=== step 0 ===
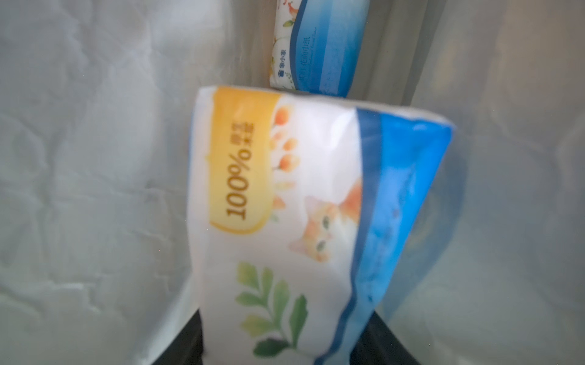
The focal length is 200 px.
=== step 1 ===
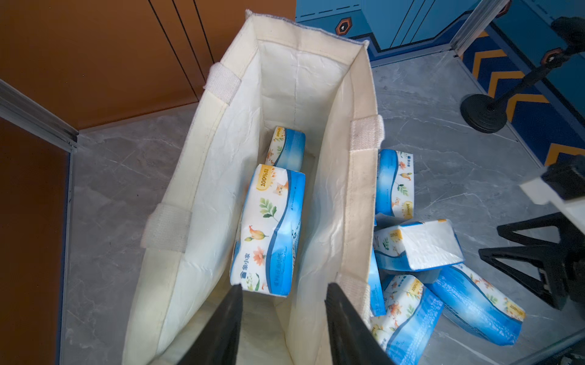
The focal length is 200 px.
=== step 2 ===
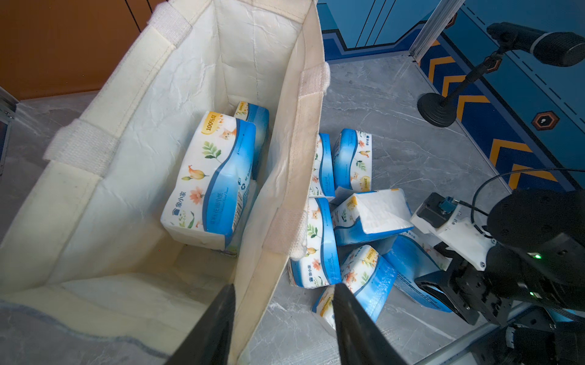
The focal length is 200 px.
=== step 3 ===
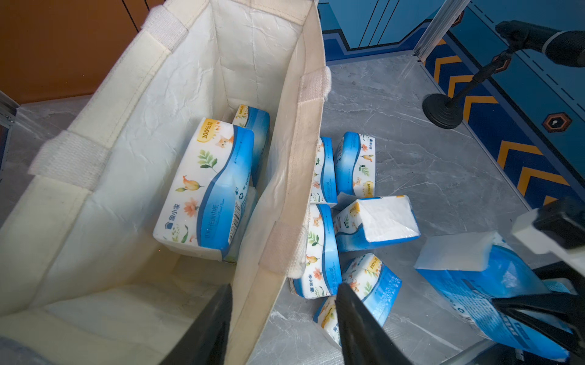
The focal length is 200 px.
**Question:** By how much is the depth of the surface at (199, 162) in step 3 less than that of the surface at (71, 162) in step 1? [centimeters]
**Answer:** 27.1 cm.

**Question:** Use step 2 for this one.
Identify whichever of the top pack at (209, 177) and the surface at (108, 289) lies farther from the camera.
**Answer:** The top pack at (209, 177).

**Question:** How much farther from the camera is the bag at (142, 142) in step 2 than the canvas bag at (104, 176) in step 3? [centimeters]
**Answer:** 3.4 cm.

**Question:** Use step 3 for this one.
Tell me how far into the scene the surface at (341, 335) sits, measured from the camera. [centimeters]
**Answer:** 9.2 cm.

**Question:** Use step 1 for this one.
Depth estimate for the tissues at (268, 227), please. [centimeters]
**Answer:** 23.1 cm.

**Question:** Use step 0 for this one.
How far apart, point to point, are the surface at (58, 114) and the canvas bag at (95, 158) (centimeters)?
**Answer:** 1.4 cm.

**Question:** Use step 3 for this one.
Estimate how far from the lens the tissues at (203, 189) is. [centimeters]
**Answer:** 20.4 cm.

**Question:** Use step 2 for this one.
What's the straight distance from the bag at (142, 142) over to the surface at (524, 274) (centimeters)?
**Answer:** 42.9 cm.

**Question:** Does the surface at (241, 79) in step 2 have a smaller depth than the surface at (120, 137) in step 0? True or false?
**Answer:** False.

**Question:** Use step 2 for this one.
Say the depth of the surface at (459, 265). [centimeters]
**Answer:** 27.5 cm.

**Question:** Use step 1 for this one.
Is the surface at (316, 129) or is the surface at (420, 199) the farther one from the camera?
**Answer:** The surface at (420, 199).

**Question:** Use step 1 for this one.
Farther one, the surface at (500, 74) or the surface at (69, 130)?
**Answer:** The surface at (500, 74).

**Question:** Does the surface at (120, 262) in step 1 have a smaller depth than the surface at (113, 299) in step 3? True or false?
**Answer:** False.

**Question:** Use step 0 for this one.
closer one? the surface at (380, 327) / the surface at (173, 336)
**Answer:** The surface at (380, 327).

